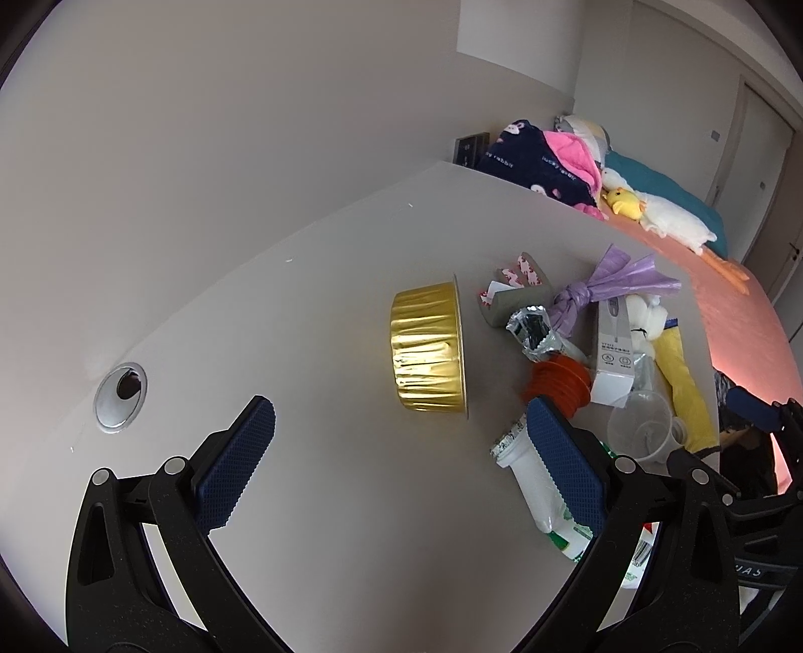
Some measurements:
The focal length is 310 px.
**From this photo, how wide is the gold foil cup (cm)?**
Somewhere near 3.3 cm.

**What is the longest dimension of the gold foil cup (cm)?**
It's 6.3 cm long.

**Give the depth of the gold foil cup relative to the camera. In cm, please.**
Roughly 13.7 cm from the viewpoint.

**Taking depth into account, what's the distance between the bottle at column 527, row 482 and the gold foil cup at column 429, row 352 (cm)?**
I'd say 8.0 cm.

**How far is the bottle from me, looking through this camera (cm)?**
About 12.5 cm.

